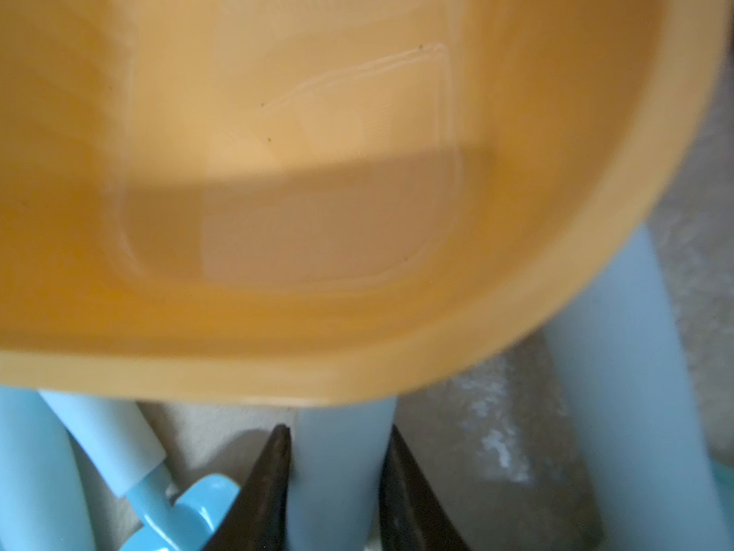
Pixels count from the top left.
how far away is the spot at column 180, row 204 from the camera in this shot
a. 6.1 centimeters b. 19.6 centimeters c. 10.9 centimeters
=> c
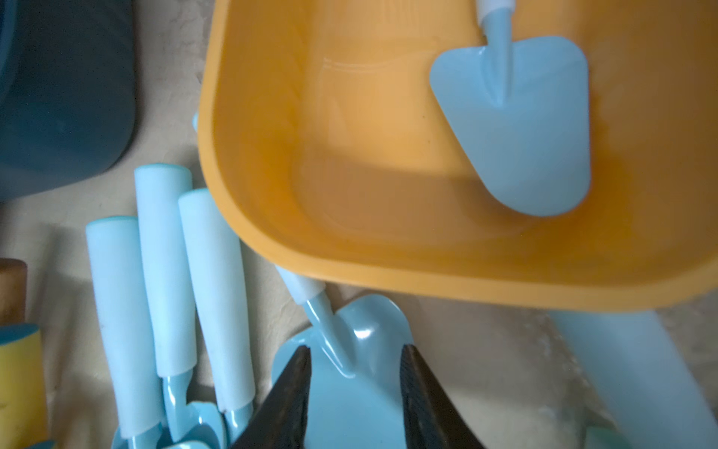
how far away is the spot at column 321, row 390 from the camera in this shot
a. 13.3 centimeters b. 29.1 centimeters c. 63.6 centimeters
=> a
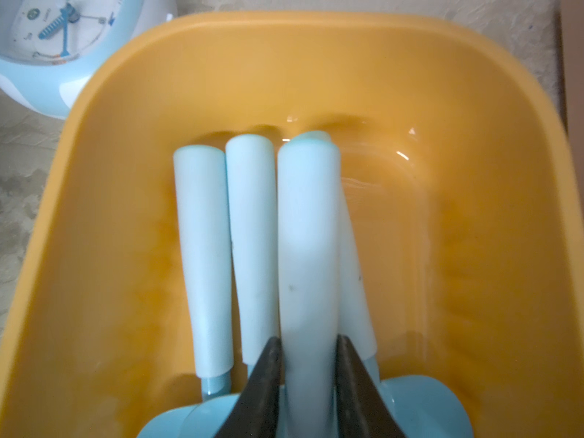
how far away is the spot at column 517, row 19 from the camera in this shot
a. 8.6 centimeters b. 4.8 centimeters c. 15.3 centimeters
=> c
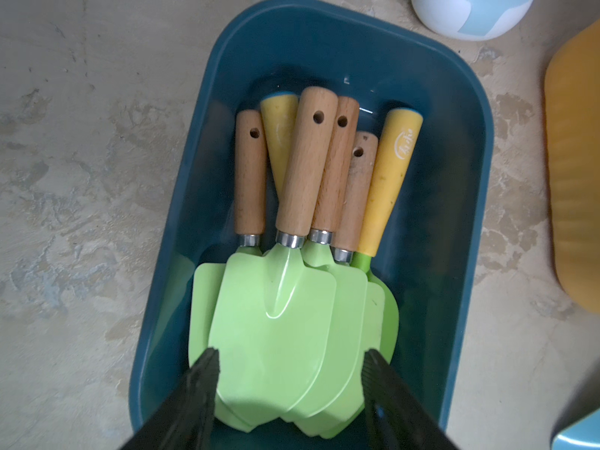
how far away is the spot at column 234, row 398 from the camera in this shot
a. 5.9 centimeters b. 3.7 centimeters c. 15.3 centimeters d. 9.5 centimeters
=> c
